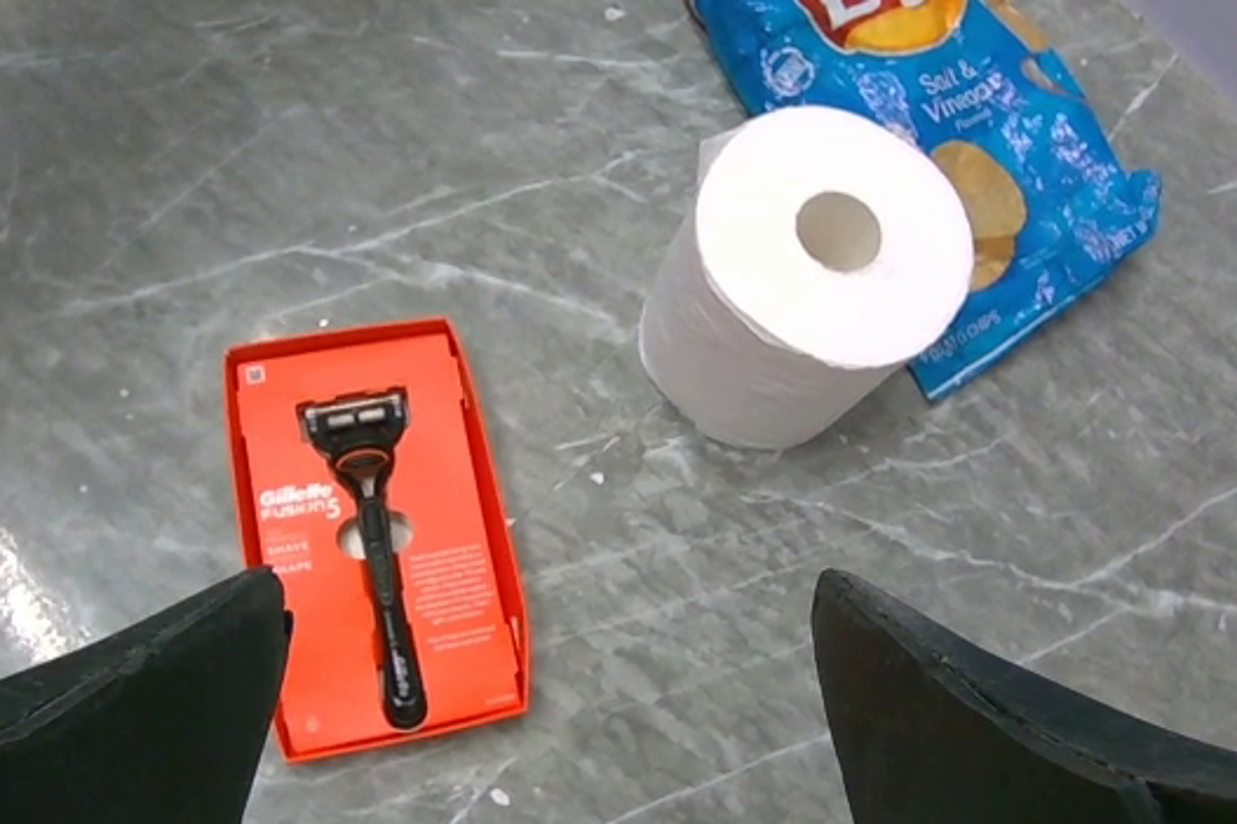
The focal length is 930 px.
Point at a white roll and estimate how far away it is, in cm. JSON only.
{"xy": [820, 259], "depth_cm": 37.2}
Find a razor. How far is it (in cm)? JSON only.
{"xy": [355, 430], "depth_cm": 38.9}
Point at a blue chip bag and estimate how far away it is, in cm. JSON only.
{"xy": [872, 19], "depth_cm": 46.2}
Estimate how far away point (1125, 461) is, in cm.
46.2
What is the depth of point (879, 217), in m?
0.36
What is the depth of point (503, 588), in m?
0.39
